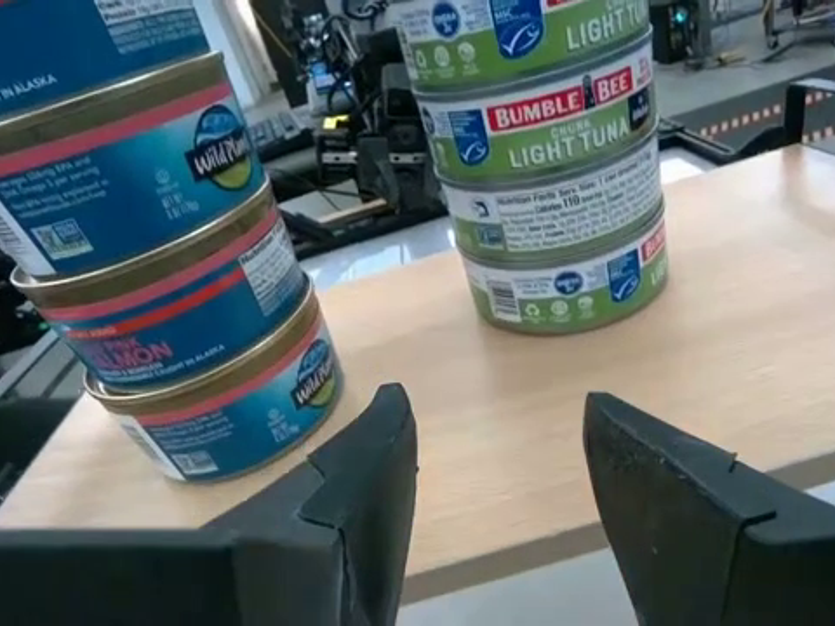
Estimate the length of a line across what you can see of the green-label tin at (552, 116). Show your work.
Actual size ≈ 7.6 cm
Opposite edges: (432, 148), (651, 90)
Size in the image = √((651 - 432)² + (148 - 90)²) = 227 px
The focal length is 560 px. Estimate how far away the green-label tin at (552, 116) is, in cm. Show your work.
Distance from the camera = focal length · actual size / size in the image = 560 · 7.6 / 227 = 18.7 cm
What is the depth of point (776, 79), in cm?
375.0
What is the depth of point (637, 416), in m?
0.090
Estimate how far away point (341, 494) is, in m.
0.066
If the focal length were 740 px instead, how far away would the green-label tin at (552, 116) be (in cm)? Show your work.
Distance from the camera = focal length · actual size / size in the image = 740 · 7.6 / 227 = 24.8 cm
